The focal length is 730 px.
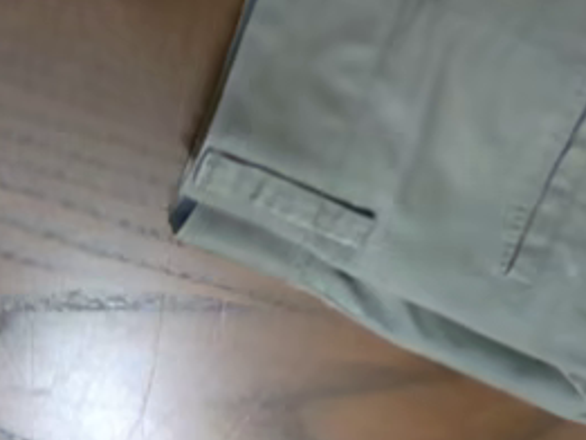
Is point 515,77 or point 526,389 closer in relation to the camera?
point 515,77

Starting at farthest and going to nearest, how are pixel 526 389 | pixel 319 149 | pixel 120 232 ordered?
1. pixel 526 389
2. pixel 120 232
3. pixel 319 149

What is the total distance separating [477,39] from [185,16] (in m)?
0.08

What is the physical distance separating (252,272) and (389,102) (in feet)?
0.23

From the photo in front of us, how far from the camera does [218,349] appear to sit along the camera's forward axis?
0.778 feet

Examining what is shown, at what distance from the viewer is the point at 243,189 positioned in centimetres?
19.8

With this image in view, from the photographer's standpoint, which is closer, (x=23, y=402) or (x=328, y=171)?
(x=328, y=171)

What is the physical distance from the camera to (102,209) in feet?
0.71

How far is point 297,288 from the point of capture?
0.773 ft

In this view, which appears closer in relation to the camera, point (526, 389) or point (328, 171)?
point (328, 171)

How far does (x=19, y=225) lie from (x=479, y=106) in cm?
13.4

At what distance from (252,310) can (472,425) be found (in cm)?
9.9

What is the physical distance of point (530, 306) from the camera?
0.23m

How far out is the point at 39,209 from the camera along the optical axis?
0.703ft

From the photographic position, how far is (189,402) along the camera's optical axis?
0.793 ft

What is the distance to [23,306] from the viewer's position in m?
0.22

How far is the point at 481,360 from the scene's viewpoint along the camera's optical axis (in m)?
0.24

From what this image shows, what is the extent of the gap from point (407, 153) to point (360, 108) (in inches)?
0.76

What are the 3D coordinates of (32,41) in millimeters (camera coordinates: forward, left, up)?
(200, 66, 46)

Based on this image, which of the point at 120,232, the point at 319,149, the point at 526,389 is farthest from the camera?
the point at 526,389

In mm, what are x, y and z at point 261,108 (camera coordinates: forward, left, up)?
(196, 7, 29)

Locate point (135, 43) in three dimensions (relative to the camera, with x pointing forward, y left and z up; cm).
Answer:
(20.4, 4.1, 4.7)

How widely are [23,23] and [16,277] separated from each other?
0.07 metres
